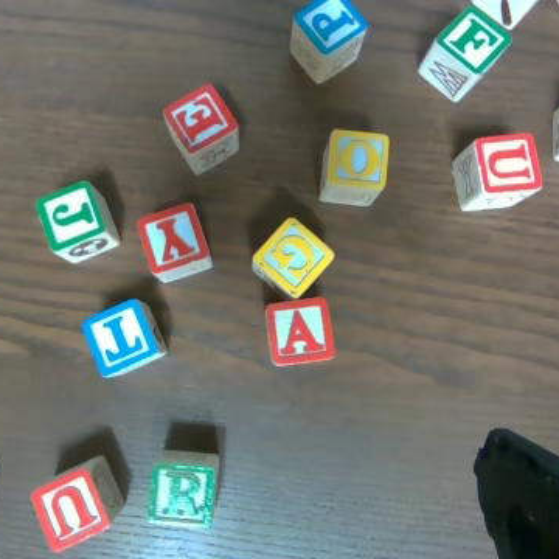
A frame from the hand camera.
Question: Which side edge of the image is the red-lettered cube at (176, 250) not nearer to than the yellow-topped cube at (294, 256), right or left?
Answer: right

Question: If I put my fingers on the right side of the red-lettered cube at (176, 250), from the camera's view, are they between the red-lettered cube at (176, 250) and the yellow-topped cube at (294, 256)?
Answer: yes

